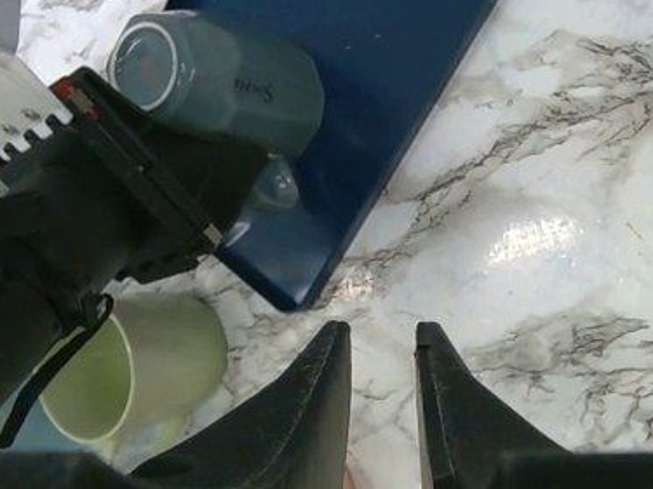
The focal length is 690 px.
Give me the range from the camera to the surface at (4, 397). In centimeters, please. 26.2 centimeters
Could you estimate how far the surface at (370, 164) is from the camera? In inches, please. 16.6 inches
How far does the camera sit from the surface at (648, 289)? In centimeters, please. 33.7 centimeters
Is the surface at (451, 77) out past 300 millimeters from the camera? yes
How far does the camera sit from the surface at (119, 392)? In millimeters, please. 472 millimeters
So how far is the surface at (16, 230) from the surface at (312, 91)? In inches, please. 8.4 inches
